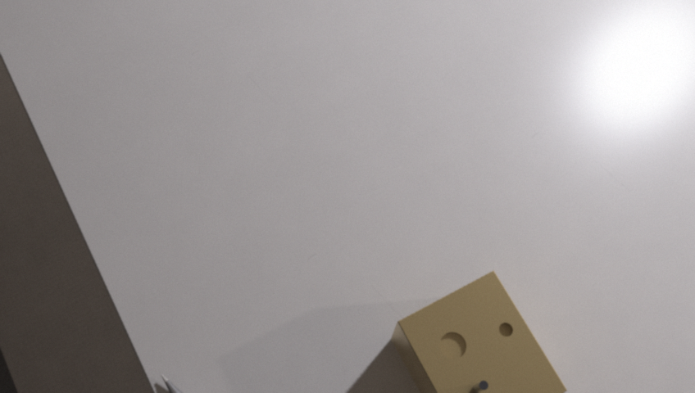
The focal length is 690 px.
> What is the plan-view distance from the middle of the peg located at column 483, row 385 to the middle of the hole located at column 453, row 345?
2.9 cm.
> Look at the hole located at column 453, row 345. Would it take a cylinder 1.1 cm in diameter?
Yes.
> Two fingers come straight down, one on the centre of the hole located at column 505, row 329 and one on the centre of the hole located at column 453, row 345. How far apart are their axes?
3.5 cm.
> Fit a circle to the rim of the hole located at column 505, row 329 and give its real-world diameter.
0.9 cm.
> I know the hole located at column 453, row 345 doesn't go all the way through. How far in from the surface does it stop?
0.3 cm.
